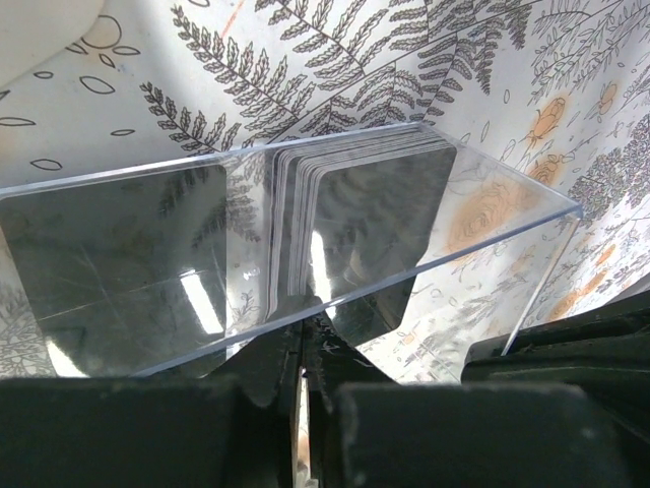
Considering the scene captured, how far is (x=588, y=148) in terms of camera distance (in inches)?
9.42

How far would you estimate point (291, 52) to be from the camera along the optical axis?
0.114 metres

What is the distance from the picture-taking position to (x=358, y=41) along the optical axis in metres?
0.123

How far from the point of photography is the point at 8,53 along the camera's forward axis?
82mm

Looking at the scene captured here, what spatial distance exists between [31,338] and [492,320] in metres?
0.281

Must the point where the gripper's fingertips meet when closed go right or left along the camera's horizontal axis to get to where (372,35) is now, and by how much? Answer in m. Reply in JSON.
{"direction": "right", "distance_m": 0.021}

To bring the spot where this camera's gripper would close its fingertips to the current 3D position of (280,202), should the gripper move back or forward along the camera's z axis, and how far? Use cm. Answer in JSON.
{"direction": "back", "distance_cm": 1.9}

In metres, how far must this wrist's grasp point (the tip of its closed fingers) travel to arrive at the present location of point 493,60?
0.110

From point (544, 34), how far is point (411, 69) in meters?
0.064

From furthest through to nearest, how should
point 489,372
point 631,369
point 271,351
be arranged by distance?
point 489,372 → point 631,369 → point 271,351

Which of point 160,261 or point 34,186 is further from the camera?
point 160,261

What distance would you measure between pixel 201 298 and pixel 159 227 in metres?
0.027

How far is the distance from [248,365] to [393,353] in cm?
18.3

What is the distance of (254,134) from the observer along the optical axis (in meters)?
0.122

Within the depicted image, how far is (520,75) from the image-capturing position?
0.172 metres

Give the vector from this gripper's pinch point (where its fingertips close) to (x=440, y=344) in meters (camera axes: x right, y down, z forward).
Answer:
(0.082, 0.045, 0.137)

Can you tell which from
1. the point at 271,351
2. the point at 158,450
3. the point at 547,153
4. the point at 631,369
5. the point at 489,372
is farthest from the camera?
the point at 547,153

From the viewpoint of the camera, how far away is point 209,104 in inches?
4.33

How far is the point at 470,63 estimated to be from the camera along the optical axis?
15.3cm

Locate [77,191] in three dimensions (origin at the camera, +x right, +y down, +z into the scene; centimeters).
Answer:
(-5.9, -1.3, 10.2)

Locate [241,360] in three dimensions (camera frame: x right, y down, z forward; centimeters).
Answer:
(-1.7, 2.4, 8.7)

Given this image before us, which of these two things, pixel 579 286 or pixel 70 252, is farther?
pixel 579 286

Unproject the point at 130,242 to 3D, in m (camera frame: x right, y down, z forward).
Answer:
(-0.051, 0.000, 0.113)

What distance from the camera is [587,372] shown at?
4.98 inches

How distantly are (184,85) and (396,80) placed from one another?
0.223 ft

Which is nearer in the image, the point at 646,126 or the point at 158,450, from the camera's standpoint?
the point at 158,450
